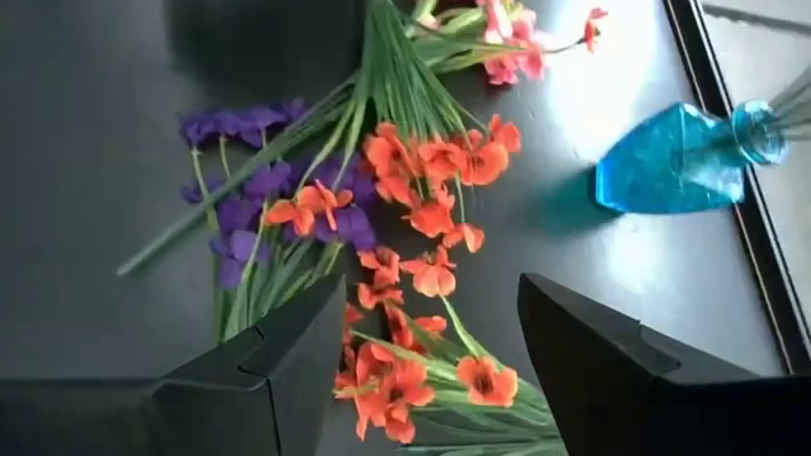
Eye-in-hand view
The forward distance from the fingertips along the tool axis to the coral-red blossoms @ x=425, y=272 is 118 mm.
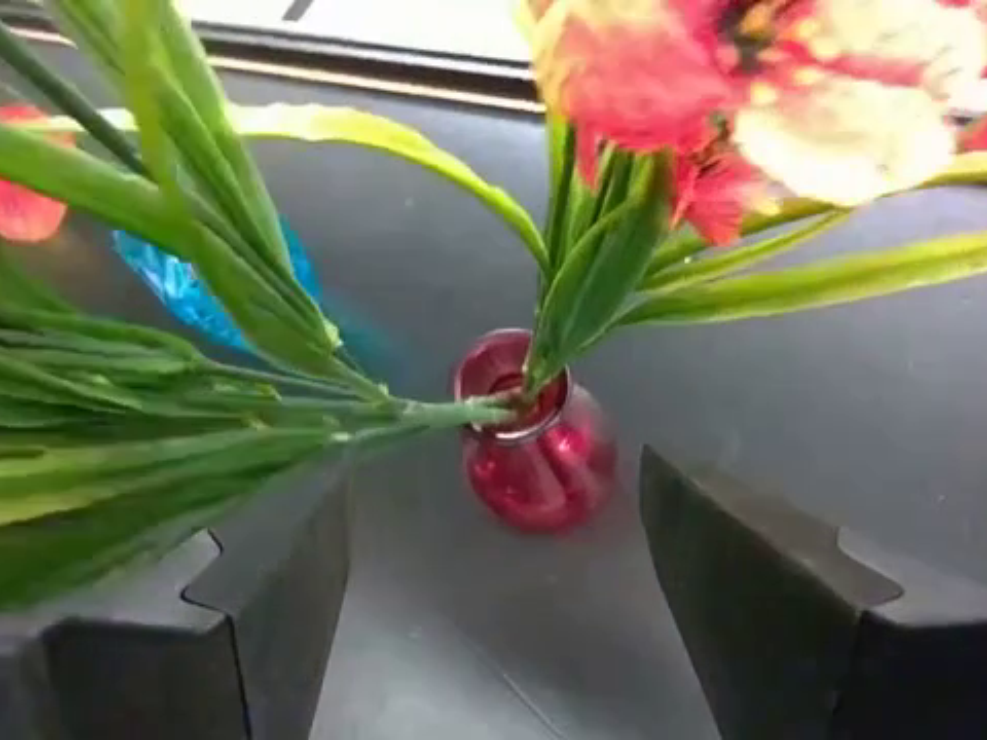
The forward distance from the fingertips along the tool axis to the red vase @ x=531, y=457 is 135 mm.
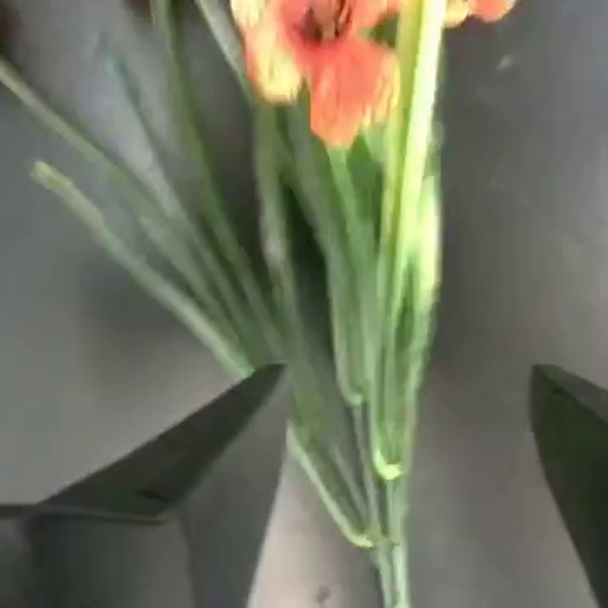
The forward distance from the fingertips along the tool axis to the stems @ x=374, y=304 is 34 mm.
